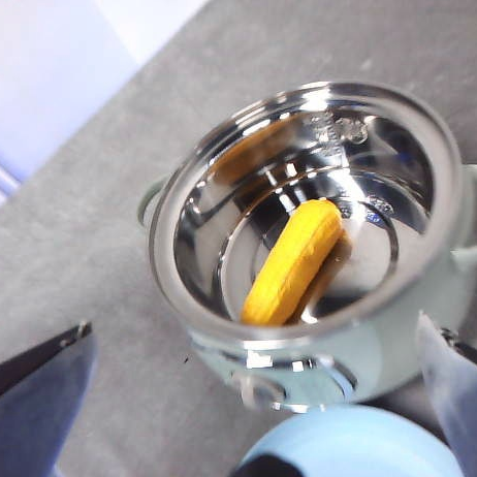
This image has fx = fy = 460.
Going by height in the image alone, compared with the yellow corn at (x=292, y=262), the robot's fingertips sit lower.
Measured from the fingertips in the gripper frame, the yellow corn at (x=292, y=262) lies 0.03 m right, 0.07 m down and 0.22 m forward.
